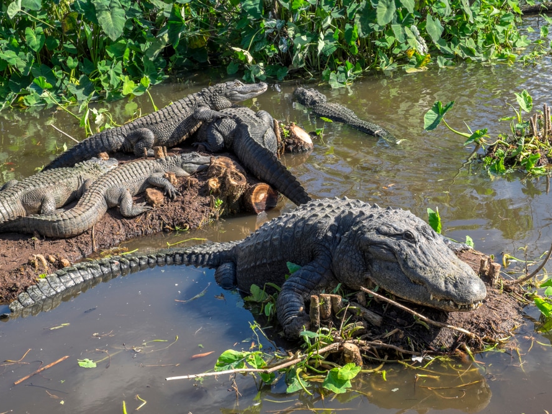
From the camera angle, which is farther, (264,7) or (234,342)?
(264,7)

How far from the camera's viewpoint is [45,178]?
21.1ft

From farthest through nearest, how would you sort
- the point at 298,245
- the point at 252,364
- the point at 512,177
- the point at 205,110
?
the point at 205,110, the point at 512,177, the point at 298,245, the point at 252,364

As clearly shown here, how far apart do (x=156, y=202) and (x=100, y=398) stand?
3074 millimetres

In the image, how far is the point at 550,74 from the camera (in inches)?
382

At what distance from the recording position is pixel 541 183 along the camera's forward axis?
6.21 meters

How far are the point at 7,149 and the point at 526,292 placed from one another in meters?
7.83

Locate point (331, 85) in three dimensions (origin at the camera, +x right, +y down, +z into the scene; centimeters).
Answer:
(104, -228, 1047)

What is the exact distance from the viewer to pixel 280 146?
25.7 feet

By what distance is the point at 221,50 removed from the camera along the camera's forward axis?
1232 centimetres

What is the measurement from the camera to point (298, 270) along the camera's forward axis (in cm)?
416

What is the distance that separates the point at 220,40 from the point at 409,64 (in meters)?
3.88

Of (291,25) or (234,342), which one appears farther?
(291,25)

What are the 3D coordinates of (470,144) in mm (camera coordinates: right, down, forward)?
(2657, -855, 7561)

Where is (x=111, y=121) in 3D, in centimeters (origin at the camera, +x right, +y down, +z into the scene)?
(-249, -130, 839)

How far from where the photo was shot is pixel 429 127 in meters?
6.19

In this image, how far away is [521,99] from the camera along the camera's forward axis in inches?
255

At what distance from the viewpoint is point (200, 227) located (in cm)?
615

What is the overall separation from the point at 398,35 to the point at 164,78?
4763 millimetres

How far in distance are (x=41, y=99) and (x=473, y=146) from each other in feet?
24.7

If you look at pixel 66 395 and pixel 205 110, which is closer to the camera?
pixel 66 395

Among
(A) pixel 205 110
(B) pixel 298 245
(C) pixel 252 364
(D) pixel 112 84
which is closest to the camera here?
(C) pixel 252 364

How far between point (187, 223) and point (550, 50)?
8.75m
